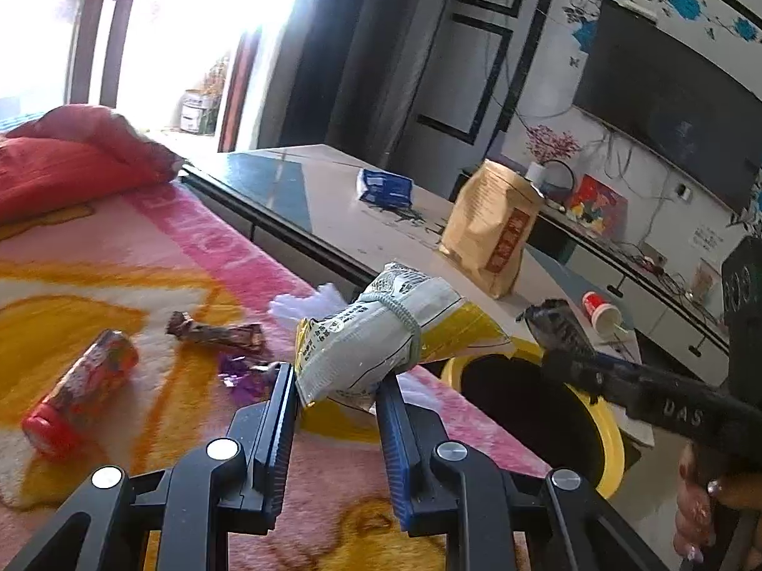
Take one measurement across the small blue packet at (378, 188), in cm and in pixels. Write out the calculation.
Actual span ≈ 15.5 cm
Edges: (357, 186), (411, 192)
Apparent span = √((411 − 357)² + (192 − 186)²) = 54 px
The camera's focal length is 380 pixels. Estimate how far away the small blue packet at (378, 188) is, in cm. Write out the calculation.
Distance = focal length × actual span ÷ apparent span = 380 × 15.5 ÷ 54 = 109.1 cm
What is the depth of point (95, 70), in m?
1.15
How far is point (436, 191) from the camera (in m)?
2.40
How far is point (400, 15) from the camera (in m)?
1.78
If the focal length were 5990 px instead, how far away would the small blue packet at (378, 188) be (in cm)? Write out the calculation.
Distance = focal length × actual span ÷ apparent span = 5990 × 15.5 ÷ 54 = 1719.4 cm
